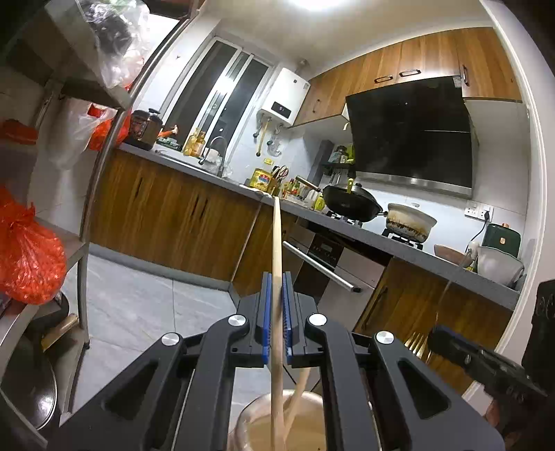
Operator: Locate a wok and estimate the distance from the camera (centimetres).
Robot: <350, 203>, 106.6 cm
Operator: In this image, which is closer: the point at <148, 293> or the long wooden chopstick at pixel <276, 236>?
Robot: The long wooden chopstick at pixel <276, 236>
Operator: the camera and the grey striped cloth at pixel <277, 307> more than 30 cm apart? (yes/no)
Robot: Not found
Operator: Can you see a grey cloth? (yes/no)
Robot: No
